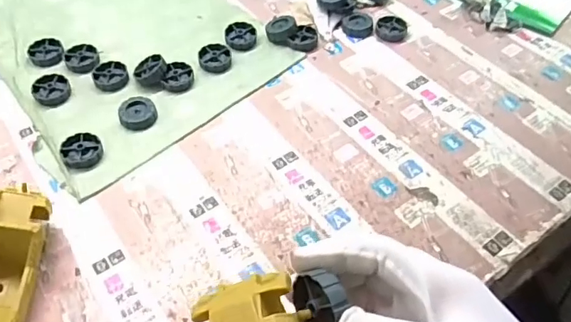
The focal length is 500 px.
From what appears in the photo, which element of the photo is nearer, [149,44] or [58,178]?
[58,178]

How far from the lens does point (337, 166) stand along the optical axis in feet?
1.64

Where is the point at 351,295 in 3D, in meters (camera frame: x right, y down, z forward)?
(0.041, 0.084, 0.307)

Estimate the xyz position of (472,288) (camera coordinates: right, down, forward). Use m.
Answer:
(0.101, 0.069, 0.268)

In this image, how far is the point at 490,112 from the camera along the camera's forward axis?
0.54m

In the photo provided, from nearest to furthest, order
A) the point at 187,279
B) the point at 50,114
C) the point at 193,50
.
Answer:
the point at 187,279 → the point at 50,114 → the point at 193,50

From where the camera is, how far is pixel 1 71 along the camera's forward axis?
0.58m

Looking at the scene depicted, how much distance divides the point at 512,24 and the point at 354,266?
0.48m

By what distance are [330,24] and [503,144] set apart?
0.26 metres

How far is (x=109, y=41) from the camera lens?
604 millimetres

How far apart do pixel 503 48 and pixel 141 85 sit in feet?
1.43

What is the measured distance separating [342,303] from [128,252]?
24.5cm

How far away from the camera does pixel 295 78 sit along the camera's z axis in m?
0.58

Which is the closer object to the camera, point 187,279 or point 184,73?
point 187,279

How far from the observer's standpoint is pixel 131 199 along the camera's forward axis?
47.2 centimetres

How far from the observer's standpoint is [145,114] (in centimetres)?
52.6

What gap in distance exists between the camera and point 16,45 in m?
0.60

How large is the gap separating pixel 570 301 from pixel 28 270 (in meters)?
1.11

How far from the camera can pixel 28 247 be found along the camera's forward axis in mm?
397

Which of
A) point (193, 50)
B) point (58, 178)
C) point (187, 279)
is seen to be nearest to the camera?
point (187, 279)

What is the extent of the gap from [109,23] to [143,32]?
4.8 centimetres

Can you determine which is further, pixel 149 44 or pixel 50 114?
pixel 149 44

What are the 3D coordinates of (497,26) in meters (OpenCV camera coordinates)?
(0.266, -0.170, 0.624)
